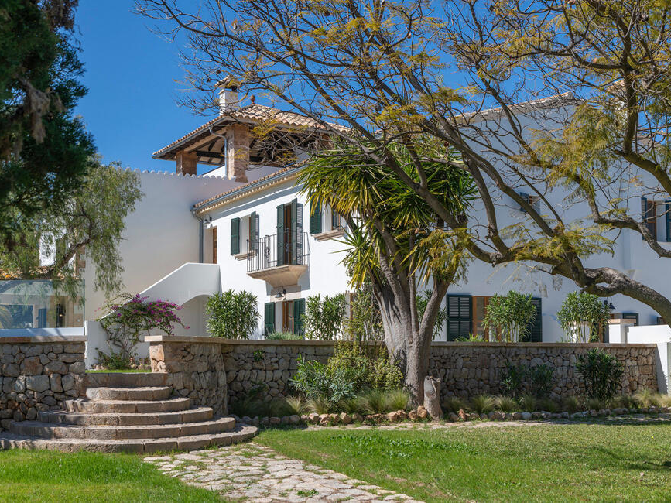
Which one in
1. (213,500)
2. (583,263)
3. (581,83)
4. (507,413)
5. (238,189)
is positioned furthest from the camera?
(238,189)

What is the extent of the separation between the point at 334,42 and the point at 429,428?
7.01 m

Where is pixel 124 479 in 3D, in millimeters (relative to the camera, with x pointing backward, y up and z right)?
(-7908, -2453, -2274)

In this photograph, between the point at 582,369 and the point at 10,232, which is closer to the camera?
the point at 10,232

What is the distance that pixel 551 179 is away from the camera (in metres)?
8.54

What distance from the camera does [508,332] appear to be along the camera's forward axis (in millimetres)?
17124

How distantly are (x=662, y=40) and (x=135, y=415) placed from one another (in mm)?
8505

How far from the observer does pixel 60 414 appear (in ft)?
36.0

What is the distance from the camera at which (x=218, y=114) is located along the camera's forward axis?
9.78 meters

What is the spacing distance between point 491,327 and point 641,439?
635cm

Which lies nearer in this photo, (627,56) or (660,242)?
(627,56)

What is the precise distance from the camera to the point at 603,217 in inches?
365

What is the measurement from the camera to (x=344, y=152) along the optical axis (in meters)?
10.2

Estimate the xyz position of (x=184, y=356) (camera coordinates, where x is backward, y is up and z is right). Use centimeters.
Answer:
(-1246, -178, -256)

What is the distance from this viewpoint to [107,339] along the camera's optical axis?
19573 mm

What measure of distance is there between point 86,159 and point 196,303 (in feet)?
57.3

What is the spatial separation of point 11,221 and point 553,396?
40.5 feet

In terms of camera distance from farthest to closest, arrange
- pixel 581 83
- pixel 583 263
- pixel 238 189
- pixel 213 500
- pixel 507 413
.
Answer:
pixel 238 189
pixel 583 263
pixel 507 413
pixel 581 83
pixel 213 500

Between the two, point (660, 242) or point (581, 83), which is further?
point (660, 242)

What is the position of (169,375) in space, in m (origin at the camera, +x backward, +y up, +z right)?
(-12.14, -2.05, -2.75)

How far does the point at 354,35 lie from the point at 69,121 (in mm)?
3458

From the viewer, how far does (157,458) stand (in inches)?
374

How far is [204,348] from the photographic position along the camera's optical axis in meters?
12.9
